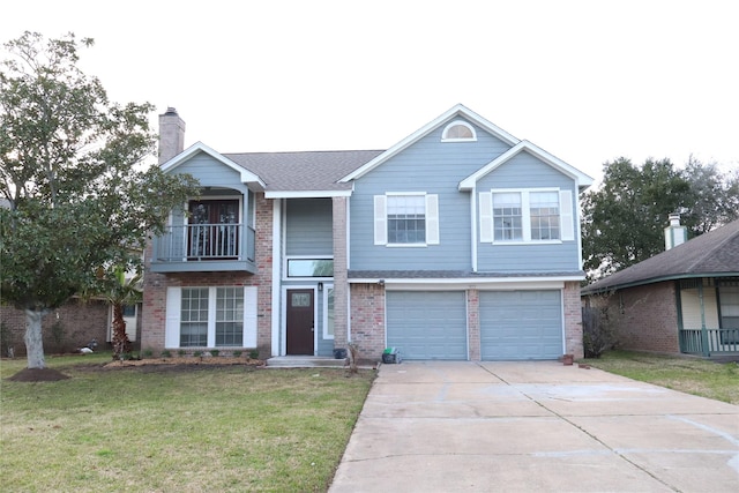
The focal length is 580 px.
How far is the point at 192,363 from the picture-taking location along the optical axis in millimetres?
15430

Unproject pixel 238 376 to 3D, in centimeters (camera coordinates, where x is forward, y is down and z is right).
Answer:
(1275, 289, -290)

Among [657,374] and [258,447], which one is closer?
[258,447]

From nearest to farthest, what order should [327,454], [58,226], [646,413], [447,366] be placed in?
1. [327,454]
2. [646,413]
3. [58,226]
4. [447,366]

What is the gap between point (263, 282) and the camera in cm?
1641

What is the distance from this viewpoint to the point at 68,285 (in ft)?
42.7

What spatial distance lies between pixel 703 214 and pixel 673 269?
19675mm

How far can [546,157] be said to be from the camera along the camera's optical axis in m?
16.3

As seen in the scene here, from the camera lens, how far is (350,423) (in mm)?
7570

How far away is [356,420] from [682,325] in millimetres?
13538

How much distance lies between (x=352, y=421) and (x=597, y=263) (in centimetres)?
3185

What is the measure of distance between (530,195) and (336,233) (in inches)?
223

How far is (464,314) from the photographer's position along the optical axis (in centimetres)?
1645

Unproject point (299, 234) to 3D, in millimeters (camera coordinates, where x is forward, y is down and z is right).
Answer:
(17188, -345, -2087)

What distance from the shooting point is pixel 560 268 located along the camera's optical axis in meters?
16.3

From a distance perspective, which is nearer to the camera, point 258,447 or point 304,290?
point 258,447

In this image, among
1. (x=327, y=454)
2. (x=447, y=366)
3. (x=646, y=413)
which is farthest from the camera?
(x=447, y=366)

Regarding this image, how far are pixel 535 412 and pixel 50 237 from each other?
915 centimetres

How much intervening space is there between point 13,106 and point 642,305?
19424mm

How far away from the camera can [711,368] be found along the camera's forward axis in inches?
551

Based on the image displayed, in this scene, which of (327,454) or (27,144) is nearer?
(327,454)

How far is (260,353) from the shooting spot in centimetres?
1605

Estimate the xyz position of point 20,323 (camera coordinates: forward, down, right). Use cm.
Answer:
(1941, 261, -1178)
